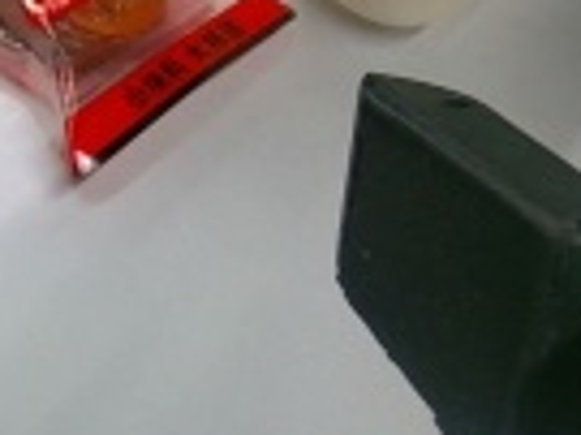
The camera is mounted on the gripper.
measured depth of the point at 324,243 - 256 millimetres.
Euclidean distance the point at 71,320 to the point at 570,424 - 142 millimetres.
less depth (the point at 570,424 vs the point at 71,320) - The point at 570,424.
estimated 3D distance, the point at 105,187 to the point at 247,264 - 41 millimetres.
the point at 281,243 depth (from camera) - 250 millimetres.
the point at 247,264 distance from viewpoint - 242 millimetres.
